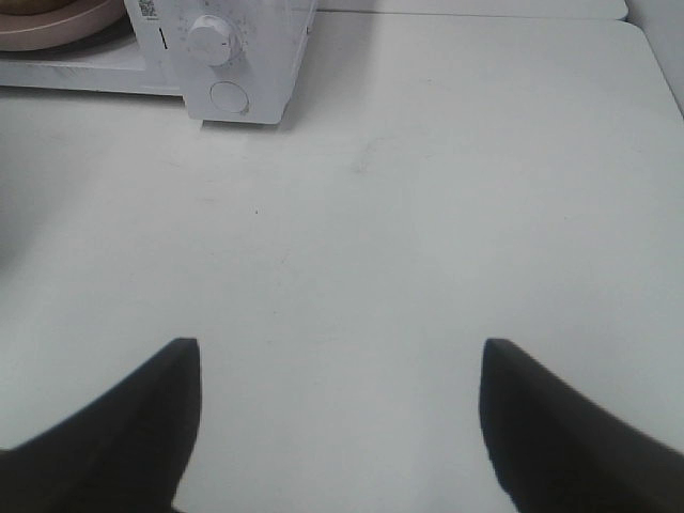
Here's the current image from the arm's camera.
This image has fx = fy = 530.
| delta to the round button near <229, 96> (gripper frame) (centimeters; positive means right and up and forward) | (-9.7, 1.6, 41.4) |
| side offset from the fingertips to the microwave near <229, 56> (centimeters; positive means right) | -8.7 |
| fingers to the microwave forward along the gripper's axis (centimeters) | 37.2 |
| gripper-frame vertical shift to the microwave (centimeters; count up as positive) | 5.3 |
